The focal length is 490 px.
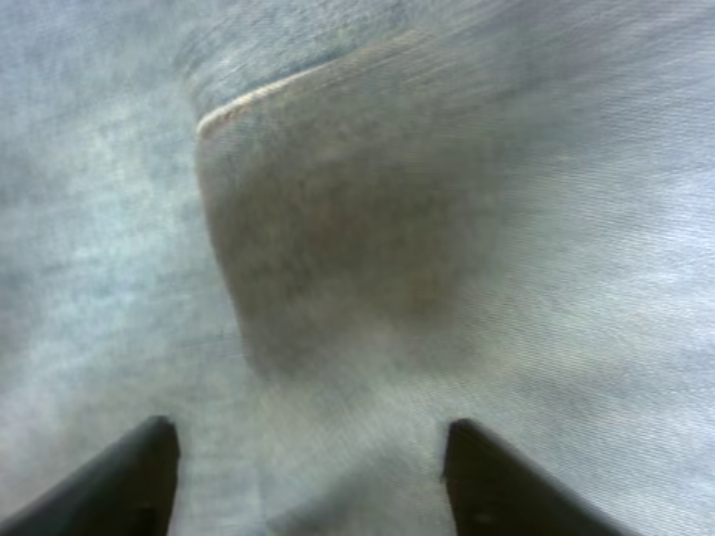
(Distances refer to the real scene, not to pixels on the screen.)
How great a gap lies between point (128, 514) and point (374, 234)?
10.0 centimetres

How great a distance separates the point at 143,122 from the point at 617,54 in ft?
0.453

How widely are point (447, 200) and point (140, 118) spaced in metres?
0.100

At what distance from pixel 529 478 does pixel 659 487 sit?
114mm

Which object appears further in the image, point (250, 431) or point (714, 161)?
point (250, 431)

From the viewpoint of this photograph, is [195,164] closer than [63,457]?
Yes

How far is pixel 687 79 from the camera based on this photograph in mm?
134

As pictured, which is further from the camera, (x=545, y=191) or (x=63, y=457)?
(x=63, y=457)

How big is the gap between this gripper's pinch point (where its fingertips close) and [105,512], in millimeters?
42

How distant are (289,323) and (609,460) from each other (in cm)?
10.7

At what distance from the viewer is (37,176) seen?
0.510 feet

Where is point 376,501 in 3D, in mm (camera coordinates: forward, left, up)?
(165, -6, -79)

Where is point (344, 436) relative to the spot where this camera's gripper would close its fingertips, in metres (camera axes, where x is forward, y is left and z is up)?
(0.068, -0.005, -0.022)

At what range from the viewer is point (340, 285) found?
15.3cm

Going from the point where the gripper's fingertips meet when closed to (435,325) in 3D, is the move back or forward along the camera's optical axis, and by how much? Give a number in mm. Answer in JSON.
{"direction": "forward", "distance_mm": 58}

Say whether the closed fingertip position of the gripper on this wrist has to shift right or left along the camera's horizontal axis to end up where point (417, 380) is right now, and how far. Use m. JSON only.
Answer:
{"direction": "right", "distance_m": 0.028}

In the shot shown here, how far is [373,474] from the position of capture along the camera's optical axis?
164 millimetres

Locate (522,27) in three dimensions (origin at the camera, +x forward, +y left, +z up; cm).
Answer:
(13.4, -4.4, 6.5)

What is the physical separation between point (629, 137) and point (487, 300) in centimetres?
5.8

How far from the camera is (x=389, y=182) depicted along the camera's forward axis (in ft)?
0.477

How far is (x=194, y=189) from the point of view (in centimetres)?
15.1

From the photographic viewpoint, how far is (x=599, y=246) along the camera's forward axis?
0.144 metres

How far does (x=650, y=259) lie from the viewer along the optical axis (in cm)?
14.3

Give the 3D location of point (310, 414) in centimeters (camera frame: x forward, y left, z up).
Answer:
(16.2, 1.6, -4.9)

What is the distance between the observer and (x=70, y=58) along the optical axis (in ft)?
0.482
